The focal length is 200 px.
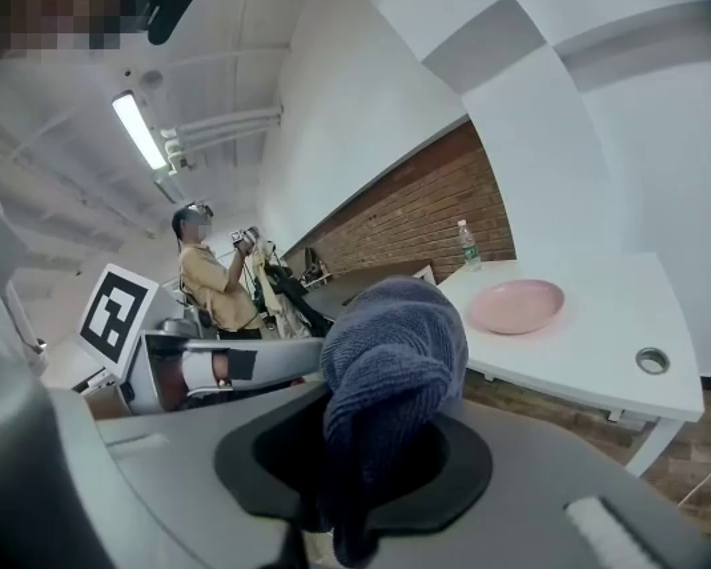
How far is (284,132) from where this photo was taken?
205.0 centimetres

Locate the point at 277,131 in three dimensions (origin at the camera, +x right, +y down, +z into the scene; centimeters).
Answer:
(-104.0, -203.3, 217.0)

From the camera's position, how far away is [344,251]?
2409 mm

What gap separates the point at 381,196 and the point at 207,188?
3.622m

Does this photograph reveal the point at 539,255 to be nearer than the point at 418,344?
No

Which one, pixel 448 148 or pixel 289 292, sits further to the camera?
pixel 289 292

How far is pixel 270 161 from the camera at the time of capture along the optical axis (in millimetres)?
2779

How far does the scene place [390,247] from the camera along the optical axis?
5.558ft

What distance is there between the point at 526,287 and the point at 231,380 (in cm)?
69.1

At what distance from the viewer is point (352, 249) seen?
2.252 meters

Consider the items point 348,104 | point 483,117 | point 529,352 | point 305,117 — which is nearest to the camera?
point 529,352

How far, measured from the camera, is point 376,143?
44.59 inches

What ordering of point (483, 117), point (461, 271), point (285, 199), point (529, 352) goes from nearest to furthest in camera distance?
point (529, 352) → point (483, 117) → point (461, 271) → point (285, 199)

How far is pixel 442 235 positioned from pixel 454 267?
0.227 metres

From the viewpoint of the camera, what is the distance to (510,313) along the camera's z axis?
0.446 meters

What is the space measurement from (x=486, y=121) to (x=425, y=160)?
51.6cm

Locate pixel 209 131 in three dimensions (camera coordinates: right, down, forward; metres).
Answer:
(-1.595, -1.663, 1.563)

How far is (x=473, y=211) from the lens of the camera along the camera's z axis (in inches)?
38.46

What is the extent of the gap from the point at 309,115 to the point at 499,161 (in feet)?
5.729

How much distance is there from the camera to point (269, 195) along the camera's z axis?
3588 mm

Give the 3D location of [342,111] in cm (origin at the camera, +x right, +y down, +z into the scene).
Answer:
(-9.6, -128.3, 120.2)

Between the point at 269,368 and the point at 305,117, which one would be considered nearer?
the point at 269,368

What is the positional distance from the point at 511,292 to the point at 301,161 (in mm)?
2334
